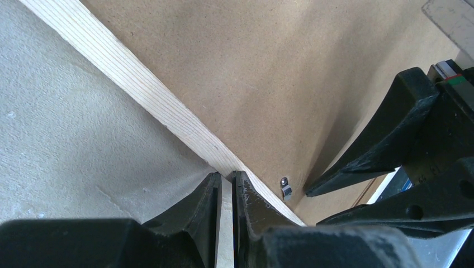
> Give the lateral move that would center the gripper on the thin brown backing board seen at [280, 68].
A) 3.5 cm to the right
B) 3.5 cm to the left
A)
> How far forward of the tool tip is the thin brown backing board seen at [280, 68], along the tool axis?
A) 1.7 cm
B) 2.6 cm
C) 6.1 cm
D) 4.0 cm
C)
